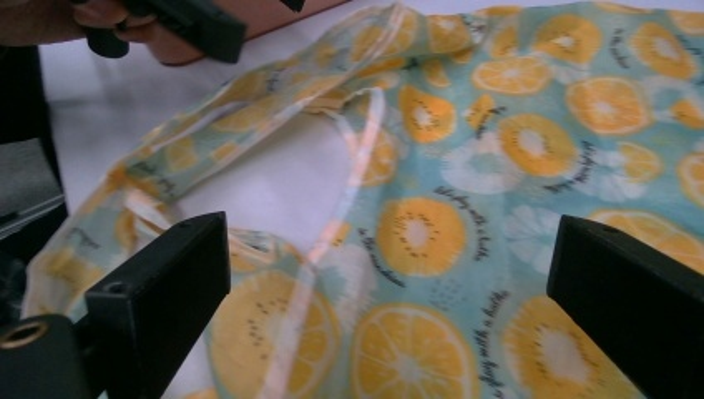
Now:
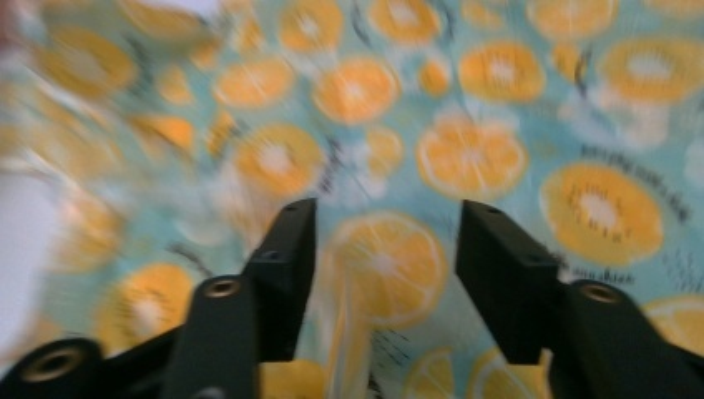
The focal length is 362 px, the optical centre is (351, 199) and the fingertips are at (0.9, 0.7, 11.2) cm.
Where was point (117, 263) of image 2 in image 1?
[395, 188]
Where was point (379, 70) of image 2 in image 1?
[633, 94]
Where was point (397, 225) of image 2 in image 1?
[656, 224]
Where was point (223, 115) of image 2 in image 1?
[483, 97]
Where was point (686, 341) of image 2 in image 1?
out of view
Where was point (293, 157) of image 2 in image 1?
[548, 145]
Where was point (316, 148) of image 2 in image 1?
[569, 144]
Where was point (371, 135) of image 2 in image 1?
[622, 146]
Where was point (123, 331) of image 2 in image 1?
[399, 237]
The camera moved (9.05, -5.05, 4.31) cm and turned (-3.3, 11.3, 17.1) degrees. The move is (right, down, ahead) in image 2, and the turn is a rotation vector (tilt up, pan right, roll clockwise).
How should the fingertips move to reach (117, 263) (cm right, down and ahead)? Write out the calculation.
Match in image 1: (395, 188)
Lens distortion: small
Corrected for the turn = (395, 188) rotated by (3.3, -11.3, -17.1) degrees = (316, 166)
Disparity in x = 316 - 117 = 199 px
Pixels from centre = 316 - 351 = -35 px
Depth = (focal length * move right - pixels from centre * move ahead) / disparity = (362 * 9.05 - (-35) * 4.31) / 199 = (3276.1 - (-150.85)) / 199 = 3426.95 / 199 = 17.2 cm
Right of the camera = (x - centre x) * depth / focal length = (117 - 351) * 17.2 / 362 = -11.1 cm
Down from the camera = (y - centre y) * depth / focal length = (263 - 199) * 17.2 / 362 = 3.0 cm
Offset = (right, down, depth) - fingertips = (-11.1, 3.0, 17.2) - (0.9, 0.7, 11.2) = (-12.0, 2.3, 6.0) cm
Would closing now pinch that exact spot? no
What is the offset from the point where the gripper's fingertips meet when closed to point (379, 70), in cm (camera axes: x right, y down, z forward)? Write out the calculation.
Match in image 1: (633, 94)
Lens distortion: small
Corrected for the turn = (633, 94) rotated by (3.3, -11.3, -17.1) degrees = (498, 22)
Disparity in x = 498 - 379 = 119 px
Pixels from centre = 498 - 351 = 147 px
Depth = (focal length * move right - pixels from centre * move ahead) / disparity = (362 * 9.05 - 147 * 4.31) / 119 = (3276.1 - 633.57) / 119 = 2642.53 / 119 = 22.2 cm
Right of the camera = (x - centre x) * depth / focal length = (379 - 351) * 22.2 / 362 = 1.7 cm
Down from the camera = (y - centre y) * depth / focal length = (70 - 199) * 22.2 / 362 = -7.9 cm
Offset = (right, down, depth) - fingertips = (1.7, -7.9, 22.2) - (0.9, 0.7, 11.2) = (0.8, -8.6, 11.0) cm
Would closing now pinch that exact spot? no
